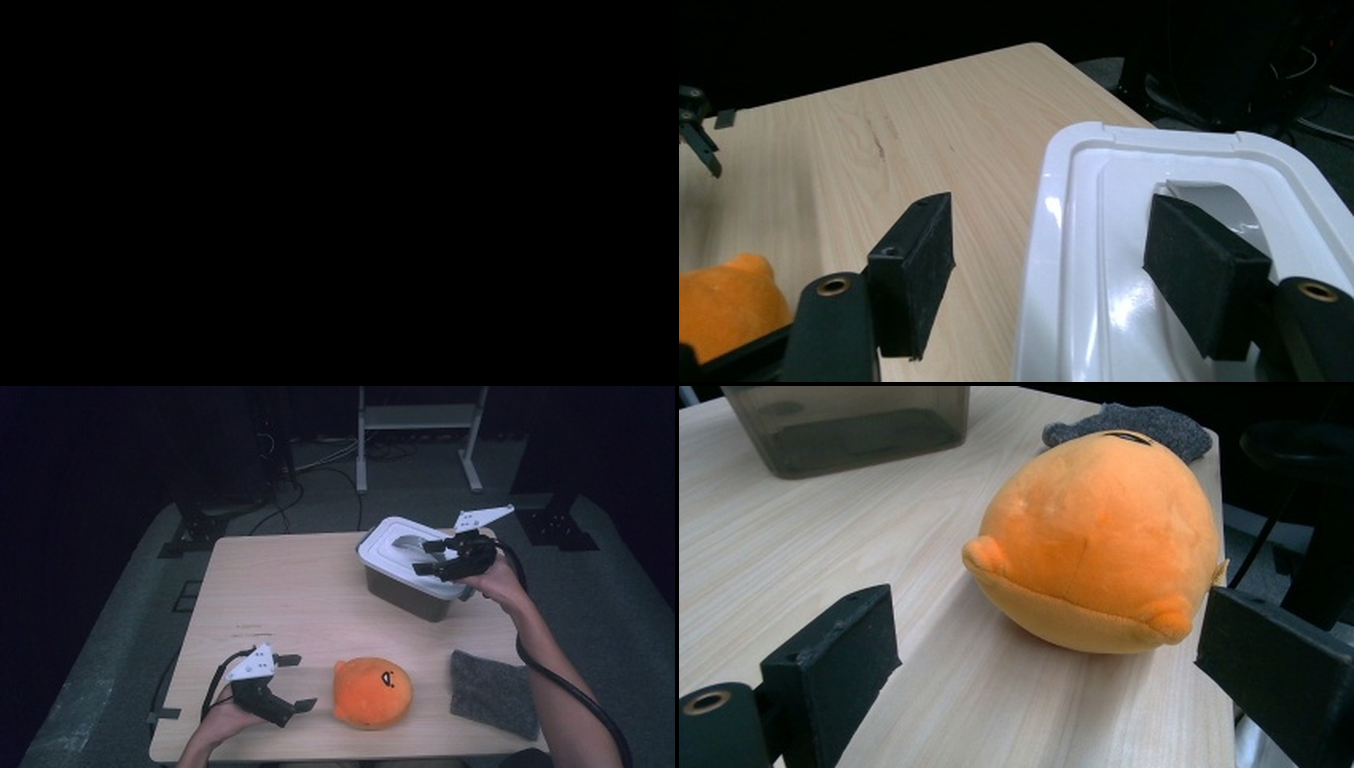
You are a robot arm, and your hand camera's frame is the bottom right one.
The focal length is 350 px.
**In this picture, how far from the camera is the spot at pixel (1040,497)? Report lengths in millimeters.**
roughly 164 millimeters

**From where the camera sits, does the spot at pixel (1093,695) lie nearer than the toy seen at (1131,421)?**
yes

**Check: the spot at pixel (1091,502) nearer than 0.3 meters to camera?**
yes

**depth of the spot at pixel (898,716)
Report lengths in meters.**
roughly 0.173 meters

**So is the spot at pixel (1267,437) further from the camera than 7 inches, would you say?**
yes

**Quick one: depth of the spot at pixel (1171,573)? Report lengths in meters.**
roughly 0.148 meters

